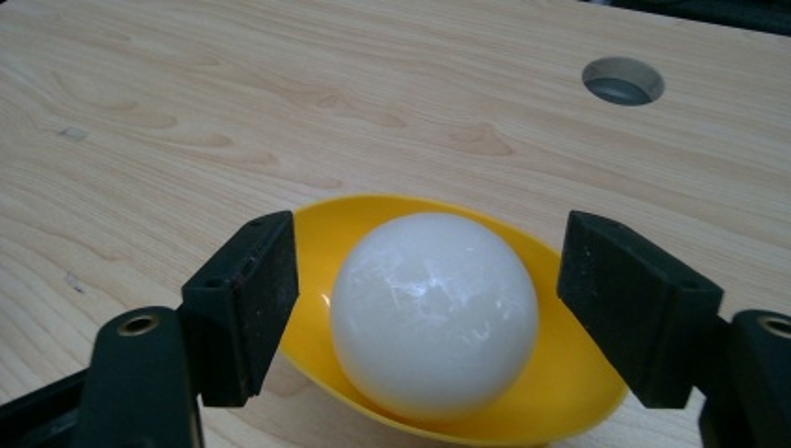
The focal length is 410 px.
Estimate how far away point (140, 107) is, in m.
0.286
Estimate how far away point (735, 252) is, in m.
0.192
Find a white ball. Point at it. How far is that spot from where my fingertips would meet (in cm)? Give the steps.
Where the fingertips would meet: pixel (426, 247), depth ≈ 11.2 cm
White ball: pixel (435, 310), depth ≈ 11.8 cm
Ahead = object depth − fingertip depth = 11.8 − 11.2 = 0.6 cm
Right of the fingertips ≈ 0.3 cm
Down from the fingertips ≈ 1.9 cm
Total distance = √(ahead² + right² + down²) = √(0.6² + 0.3² + 1.9²) = 2.0 cm
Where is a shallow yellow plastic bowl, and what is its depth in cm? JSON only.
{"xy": [568, 391], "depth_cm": 12.4}
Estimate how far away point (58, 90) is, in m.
0.305
